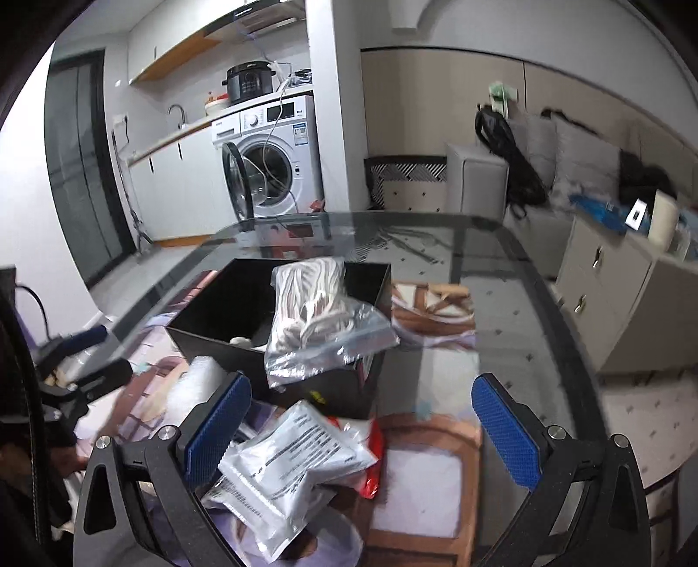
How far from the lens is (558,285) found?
0.804m

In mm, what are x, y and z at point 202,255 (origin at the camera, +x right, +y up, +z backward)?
(-336, 96, -485)

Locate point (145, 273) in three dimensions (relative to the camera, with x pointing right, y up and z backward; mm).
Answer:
(-1633, 214, -1514)

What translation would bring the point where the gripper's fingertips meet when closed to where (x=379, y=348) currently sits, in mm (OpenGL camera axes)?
(9, 9, -23)

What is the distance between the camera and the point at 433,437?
0.573 feet

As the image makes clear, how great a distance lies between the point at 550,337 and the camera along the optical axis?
24.7cm

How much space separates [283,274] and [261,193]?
1.248 meters

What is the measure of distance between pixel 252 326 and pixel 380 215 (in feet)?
1.266

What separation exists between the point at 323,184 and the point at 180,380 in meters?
1.280

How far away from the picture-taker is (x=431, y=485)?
0.475 feet

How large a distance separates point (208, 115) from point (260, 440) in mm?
1749

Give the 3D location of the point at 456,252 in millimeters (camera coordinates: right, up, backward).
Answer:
(153, 80, -410)

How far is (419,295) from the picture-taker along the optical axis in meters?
0.313

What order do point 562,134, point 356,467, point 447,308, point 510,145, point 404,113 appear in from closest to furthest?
point 356,467 → point 447,308 → point 510,145 → point 562,134 → point 404,113

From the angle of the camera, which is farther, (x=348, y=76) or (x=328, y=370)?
(x=348, y=76)

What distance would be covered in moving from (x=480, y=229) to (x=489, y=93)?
4.515 feet

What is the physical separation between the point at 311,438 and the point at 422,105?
69.86 inches

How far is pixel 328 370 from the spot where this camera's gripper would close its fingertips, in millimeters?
24

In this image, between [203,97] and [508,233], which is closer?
[508,233]

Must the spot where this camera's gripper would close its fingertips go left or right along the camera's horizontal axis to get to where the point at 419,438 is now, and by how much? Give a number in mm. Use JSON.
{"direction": "right", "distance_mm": 41}

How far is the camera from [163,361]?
25.0 centimetres

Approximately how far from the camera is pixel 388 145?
1.517m

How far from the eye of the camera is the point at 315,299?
172 mm

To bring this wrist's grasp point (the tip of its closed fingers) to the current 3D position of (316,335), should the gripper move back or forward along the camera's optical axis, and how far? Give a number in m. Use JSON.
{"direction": "forward", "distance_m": 0.024}

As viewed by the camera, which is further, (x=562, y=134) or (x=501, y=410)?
(x=562, y=134)

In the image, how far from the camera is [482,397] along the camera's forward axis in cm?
9.7

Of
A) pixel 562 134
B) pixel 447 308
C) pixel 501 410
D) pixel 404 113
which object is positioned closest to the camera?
pixel 501 410
